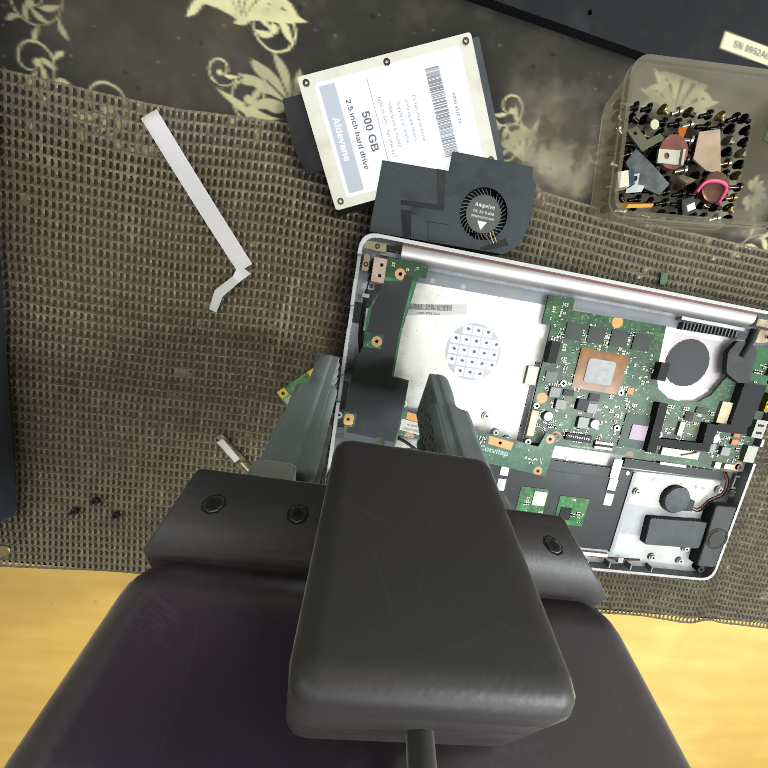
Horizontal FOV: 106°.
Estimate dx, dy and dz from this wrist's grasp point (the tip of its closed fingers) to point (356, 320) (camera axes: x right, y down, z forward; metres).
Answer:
(-0.015, -0.041, 0.020)

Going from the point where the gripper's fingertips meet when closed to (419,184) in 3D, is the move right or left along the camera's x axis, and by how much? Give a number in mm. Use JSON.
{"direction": "right", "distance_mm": 23}

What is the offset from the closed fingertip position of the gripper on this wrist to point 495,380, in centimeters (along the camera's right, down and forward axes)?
(7.6, -0.4, 3.3)

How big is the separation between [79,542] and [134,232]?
0.212m

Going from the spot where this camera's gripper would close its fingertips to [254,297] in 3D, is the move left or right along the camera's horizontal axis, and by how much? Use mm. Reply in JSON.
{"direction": "left", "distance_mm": 80}

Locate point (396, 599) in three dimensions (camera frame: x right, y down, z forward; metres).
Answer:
(0.002, 0.026, 0.035)

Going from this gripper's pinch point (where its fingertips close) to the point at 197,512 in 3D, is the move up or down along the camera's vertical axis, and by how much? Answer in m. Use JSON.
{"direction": "down", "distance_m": 0.025}

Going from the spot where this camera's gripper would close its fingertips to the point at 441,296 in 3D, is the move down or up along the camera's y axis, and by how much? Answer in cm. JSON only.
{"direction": "up", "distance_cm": 5.6}

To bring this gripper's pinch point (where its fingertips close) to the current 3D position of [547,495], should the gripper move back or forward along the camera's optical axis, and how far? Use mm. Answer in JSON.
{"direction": "forward", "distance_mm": 46}

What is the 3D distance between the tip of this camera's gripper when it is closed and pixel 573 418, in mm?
138

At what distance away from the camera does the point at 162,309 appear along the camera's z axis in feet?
0.591

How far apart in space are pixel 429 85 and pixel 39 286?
0.257 meters

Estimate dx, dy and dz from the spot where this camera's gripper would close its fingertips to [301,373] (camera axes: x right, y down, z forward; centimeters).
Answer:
(-5.3, -0.8, 3.4)

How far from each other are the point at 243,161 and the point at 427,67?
0.383ft

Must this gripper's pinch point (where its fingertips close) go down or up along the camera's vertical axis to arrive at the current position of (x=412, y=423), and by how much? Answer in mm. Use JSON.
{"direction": "down", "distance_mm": 24}

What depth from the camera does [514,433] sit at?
0.198 m

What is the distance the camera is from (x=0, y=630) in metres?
1.010

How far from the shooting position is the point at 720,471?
0.695 feet

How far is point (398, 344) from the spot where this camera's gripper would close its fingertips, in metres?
0.033

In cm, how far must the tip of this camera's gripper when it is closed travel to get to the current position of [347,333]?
4.0
